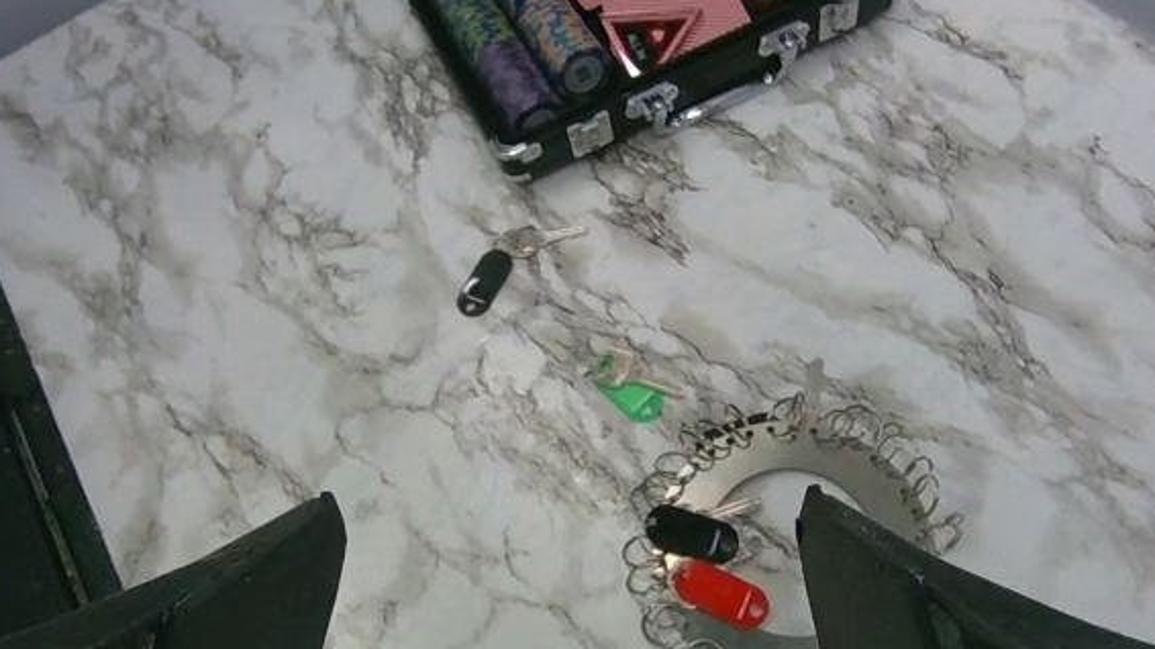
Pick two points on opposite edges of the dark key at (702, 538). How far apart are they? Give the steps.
Physical size: about 4.8 cm
Endpoints: (646, 520), (737, 550)
Apparent size = sqrt((737 - 646)^2 + (550 - 520)^2) = 96 px
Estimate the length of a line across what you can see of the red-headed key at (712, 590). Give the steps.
Physical size: about 4.9 cm
Endpoints: (676, 572), (766, 616)
Apparent size = sqrt((766 - 676)^2 + (616 - 572)^2) = 100 px
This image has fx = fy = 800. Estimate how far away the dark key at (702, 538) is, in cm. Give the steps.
Depth = focal length * physical size / apparent size = 800 * 4.8 / 96 = 40.0 cm
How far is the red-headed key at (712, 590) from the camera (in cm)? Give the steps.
Depth = focal length * physical size / apparent size = 800 * 4.9 / 100 = 39.2 cm
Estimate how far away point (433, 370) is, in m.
0.484
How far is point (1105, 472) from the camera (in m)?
0.402
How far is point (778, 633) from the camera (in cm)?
39.3
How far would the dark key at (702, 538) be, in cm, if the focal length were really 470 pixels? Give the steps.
Depth = focal length * physical size / apparent size = 470 * 4.8 / 96 = 23.5 cm
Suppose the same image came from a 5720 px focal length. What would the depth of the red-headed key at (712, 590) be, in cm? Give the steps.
Depth = focal length * physical size / apparent size = 5720 * 4.9 / 100 = 280.3 cm
